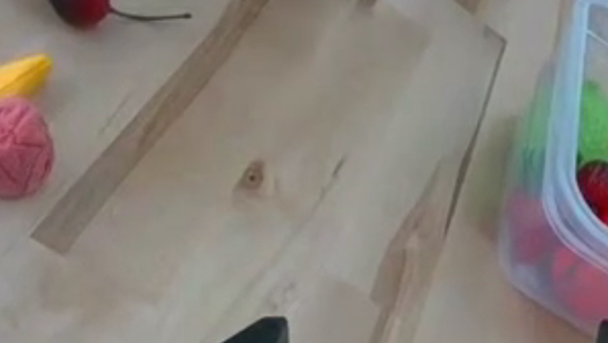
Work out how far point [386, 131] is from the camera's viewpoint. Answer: The distance between the lens and point [386, 131] is 0.307 m.
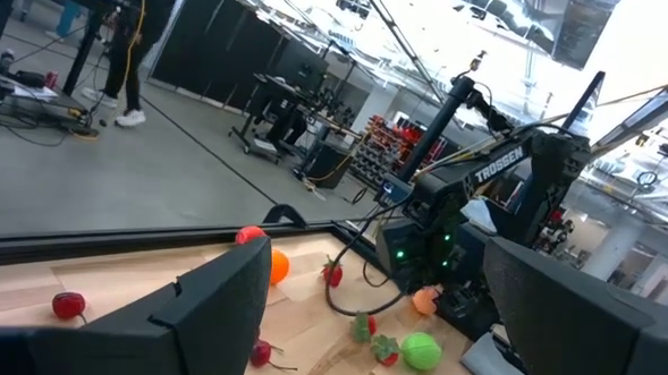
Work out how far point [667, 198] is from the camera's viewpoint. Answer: The distance between the lens and point [667, 198] is 3.771 m.
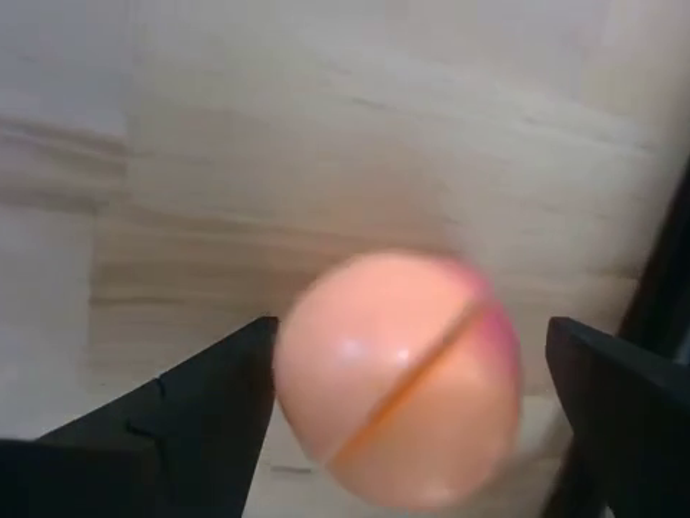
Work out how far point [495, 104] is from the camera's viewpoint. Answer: The distance between the lens and point [495, 104] is 0.109 m.
